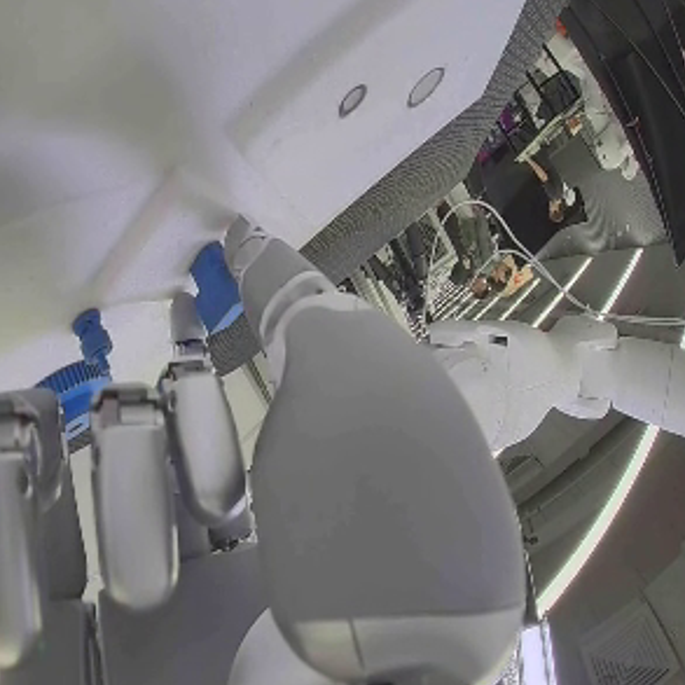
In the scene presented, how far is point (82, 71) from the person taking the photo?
38mm

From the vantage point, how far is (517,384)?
286 mm

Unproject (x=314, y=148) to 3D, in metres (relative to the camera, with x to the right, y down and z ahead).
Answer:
(-0.009, -0.064, 0.122)

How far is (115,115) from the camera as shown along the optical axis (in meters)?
0.052

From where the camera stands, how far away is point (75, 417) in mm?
123

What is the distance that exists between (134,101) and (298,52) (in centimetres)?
4.9

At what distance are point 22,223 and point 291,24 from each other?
8.2cm

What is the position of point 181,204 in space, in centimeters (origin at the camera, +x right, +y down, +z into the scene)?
(-5.5, -4.0, 9.7)

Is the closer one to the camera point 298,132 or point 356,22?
point 356,22

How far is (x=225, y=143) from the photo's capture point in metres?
0.090

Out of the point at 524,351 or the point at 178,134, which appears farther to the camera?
the point at 524,351

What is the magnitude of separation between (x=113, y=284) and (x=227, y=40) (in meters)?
0.086

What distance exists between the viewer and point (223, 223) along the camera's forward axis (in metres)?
0.128

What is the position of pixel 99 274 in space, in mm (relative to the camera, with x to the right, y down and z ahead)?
(-86, -21, 90)

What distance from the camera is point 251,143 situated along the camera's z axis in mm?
93

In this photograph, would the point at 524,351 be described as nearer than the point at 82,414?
No

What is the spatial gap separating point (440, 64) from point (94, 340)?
0.182 metres

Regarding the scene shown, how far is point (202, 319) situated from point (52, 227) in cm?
7.1

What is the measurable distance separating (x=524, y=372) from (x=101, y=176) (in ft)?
1.110

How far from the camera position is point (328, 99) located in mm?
99

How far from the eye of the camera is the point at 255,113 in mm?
87

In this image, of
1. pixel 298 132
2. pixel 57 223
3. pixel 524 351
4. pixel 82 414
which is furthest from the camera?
pixel 524 351

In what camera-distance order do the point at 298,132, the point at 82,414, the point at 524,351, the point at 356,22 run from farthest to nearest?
the point at 524,351
the point at 82,414
the point at 298,132
the point at 356,22
